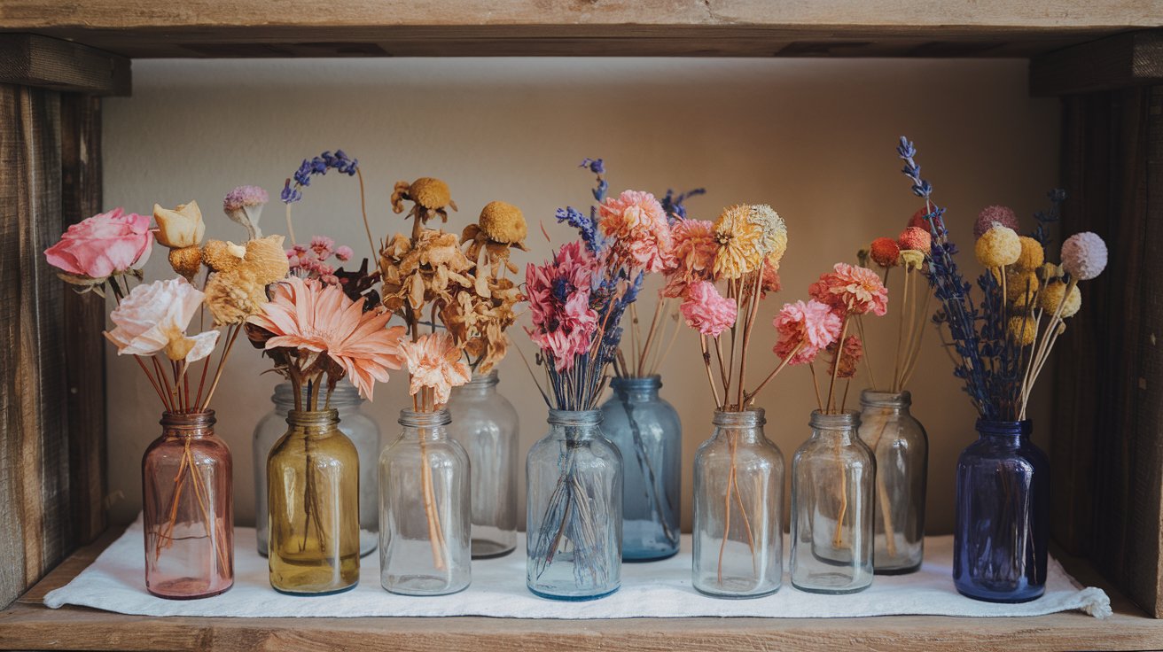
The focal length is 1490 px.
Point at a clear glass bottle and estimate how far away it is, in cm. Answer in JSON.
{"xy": [738, 510], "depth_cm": 96.7}
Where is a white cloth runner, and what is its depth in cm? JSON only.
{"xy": [517, 601], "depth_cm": 95.9}
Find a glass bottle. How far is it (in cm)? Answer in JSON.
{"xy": [189, 510], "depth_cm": 96.9}
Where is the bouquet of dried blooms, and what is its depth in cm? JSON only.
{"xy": [449, 302], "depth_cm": 93.1}
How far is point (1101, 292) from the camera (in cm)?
103.8
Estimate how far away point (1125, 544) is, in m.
0.985
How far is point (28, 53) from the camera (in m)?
0.940
